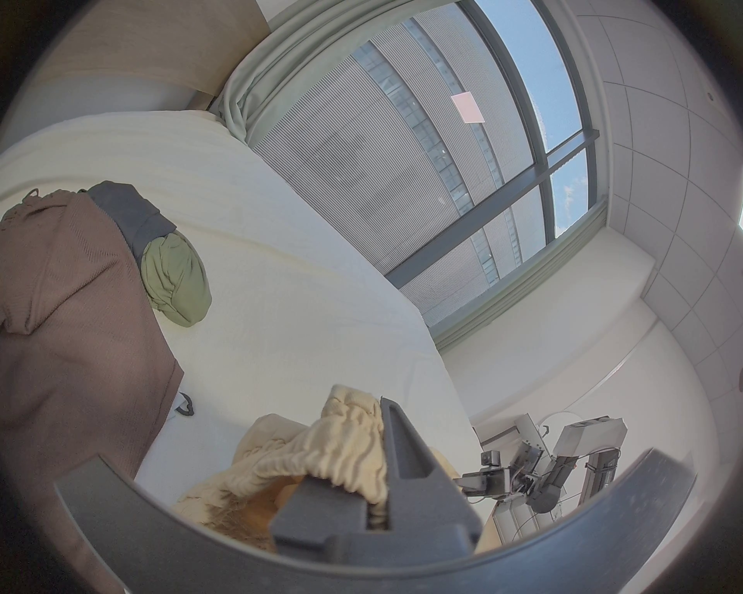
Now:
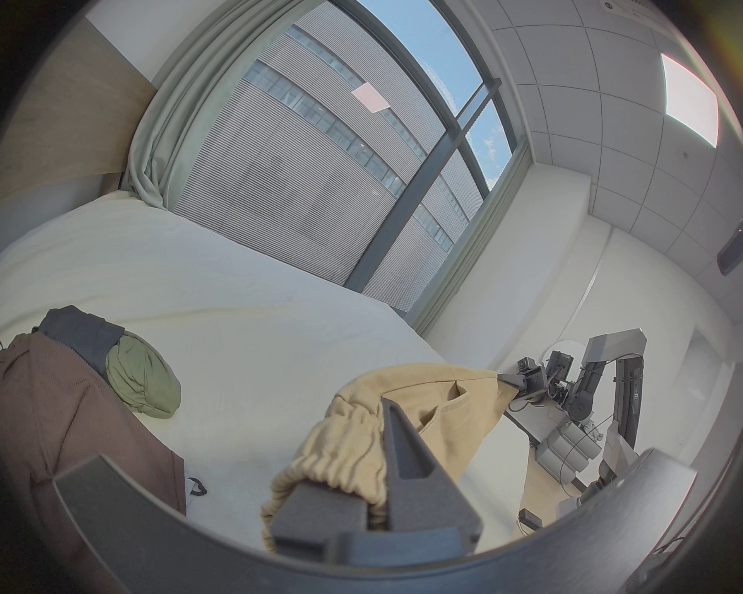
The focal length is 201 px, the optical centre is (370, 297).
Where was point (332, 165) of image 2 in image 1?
[411, 160]
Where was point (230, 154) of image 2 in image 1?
[319, 118]
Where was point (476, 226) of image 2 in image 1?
[529, 269]
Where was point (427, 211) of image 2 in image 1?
[485, 237]
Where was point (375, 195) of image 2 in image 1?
[440, 203]
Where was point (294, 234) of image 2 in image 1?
[353, 213]
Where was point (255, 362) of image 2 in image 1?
[285, 311]
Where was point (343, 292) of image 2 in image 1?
[384, 282]
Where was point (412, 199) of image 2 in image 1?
[475, 221]
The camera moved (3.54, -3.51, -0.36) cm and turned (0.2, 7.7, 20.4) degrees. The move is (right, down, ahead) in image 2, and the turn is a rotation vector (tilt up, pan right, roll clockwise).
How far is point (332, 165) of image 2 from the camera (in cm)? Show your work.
Match in image 1: (411, 160)
Lens distortion: too large to triangulate
Depth by eye ~ 108.2 cm
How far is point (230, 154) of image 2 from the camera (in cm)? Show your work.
Match in image 1: (319, 118)
Lens distortion: too large to triangulate
Depth by eye ~ 75.1 cm
